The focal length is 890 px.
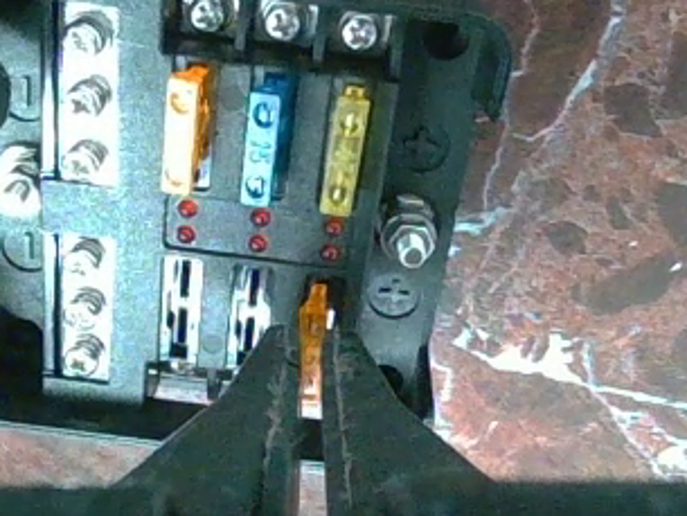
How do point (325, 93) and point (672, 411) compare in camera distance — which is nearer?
point (325, 93)

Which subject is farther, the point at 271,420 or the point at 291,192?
the point at 291,192

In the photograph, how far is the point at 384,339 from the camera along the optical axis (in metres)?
0.17

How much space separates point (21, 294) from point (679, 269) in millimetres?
128

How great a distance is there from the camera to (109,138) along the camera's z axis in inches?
5.56

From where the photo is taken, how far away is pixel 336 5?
0.13 m

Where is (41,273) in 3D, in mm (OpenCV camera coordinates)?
(-54, 3, 157)

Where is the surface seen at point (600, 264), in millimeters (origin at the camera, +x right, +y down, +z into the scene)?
(51, 1, 179)

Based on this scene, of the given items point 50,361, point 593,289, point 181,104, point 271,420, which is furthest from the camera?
point 593,289

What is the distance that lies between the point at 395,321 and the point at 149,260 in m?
0.05

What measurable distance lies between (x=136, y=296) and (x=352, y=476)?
0.08 meters

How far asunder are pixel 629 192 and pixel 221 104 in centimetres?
8.2

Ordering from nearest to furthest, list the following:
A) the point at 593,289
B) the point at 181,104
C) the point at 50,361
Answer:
the point at 181,104 < the point at 50,361 < the point at 593,289

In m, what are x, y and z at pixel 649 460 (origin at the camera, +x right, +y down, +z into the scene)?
(0.068, 0.045, 0.200)

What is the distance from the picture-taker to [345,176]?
0.14 metres

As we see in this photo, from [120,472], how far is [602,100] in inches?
4.58

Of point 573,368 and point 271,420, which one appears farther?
point 573,368

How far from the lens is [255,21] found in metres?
0.14

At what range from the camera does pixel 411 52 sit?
14.0cm

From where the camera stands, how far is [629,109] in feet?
0.54

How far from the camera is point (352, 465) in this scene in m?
0.09

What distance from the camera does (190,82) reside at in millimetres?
130

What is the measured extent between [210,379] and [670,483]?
0.279 feet
